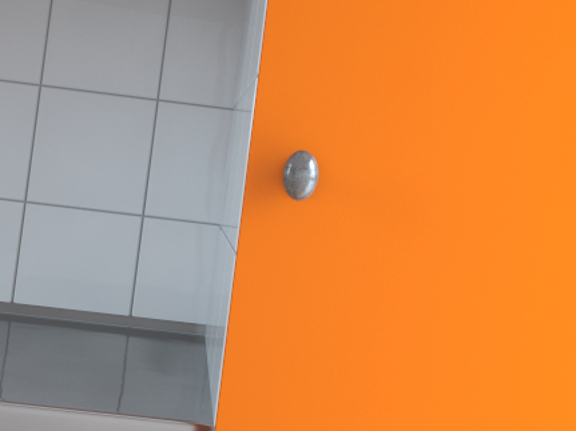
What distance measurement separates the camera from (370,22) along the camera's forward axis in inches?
38.2

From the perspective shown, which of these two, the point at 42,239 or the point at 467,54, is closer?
the point at 467,54

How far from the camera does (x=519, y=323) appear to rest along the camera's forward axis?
0.98m

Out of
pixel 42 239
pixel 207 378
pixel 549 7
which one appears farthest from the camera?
pixel 42 239

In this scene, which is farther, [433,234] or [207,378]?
[207,378]

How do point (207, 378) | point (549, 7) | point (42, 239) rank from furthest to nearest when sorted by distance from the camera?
point (42, 239), point (207, 378), point (549, 7)

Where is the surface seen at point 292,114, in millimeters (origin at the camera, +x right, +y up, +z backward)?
(3, 84, -973)

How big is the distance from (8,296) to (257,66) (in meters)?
0.81

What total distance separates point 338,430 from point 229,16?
41.0 inches

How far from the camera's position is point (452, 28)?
3.18 ft

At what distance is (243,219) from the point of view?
0.98 meters

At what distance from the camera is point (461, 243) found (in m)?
0.98

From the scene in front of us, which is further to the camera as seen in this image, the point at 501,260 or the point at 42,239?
the point at 42,239

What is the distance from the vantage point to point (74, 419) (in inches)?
48.1

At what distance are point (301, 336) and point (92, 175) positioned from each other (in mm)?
970

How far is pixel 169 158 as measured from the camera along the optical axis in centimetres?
189

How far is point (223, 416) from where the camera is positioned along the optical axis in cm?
98

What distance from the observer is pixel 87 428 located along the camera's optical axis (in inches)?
48.2

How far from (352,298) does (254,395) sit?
113 millimetres

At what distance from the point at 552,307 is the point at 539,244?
0.17 feet

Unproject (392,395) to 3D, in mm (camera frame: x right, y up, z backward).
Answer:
(85, -146, -978)

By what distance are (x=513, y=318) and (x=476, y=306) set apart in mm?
32

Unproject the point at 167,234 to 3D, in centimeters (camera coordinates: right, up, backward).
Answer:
(-19, -3, -189)
